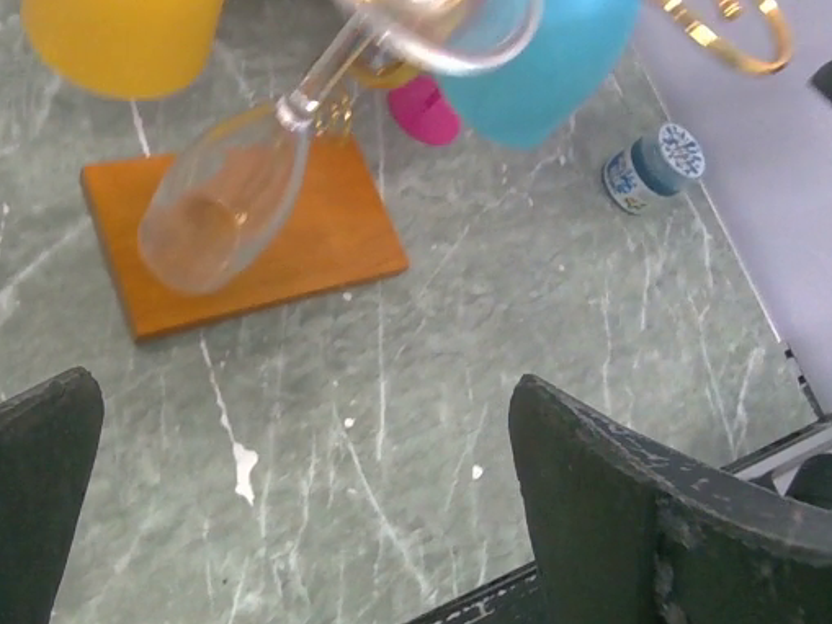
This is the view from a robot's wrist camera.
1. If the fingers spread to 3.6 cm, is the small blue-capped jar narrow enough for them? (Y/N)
N.
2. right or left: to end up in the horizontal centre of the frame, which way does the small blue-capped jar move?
Left.
